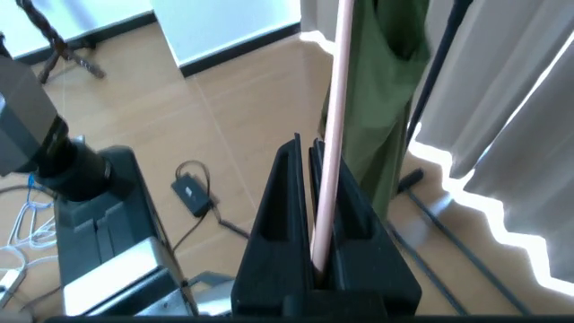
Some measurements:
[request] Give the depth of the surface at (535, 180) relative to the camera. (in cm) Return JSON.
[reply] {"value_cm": 86}
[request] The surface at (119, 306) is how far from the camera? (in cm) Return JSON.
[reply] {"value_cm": 38}
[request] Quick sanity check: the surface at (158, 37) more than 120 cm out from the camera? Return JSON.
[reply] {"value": true}
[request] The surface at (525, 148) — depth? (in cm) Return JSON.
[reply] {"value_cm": 83}
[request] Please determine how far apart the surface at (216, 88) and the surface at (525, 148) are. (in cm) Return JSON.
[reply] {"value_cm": 144}
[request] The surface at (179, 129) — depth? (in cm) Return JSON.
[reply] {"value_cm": 156}
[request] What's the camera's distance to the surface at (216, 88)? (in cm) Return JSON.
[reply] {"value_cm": 169}
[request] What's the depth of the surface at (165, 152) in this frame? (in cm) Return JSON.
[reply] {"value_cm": 149}
